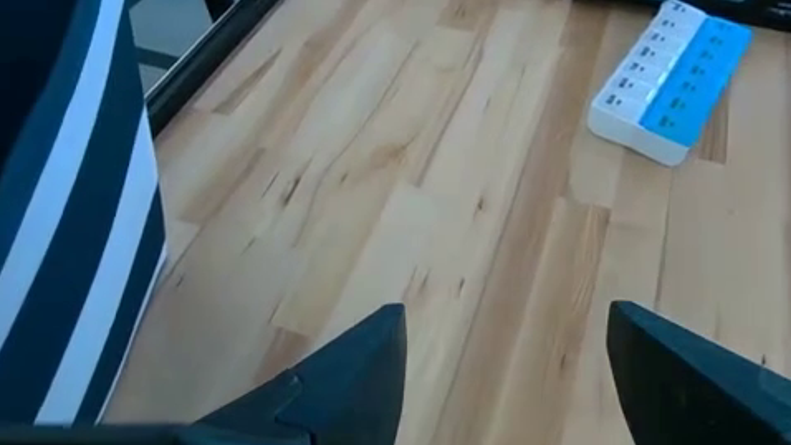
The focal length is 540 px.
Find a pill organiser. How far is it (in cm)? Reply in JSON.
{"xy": [674, 73], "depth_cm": 48.9}
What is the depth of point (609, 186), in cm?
45.8
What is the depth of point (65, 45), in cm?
19.1
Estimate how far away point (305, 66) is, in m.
0.543
